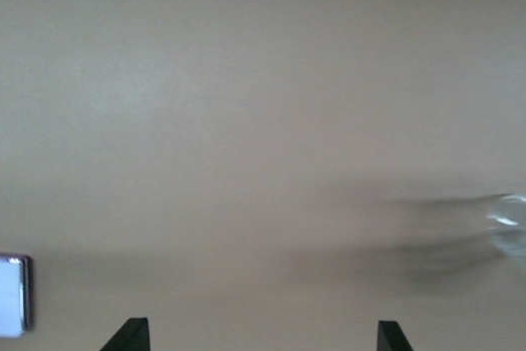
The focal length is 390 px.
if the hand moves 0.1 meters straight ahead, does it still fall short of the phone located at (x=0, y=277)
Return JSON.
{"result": true}
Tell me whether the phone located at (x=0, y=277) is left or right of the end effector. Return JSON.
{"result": "left"}
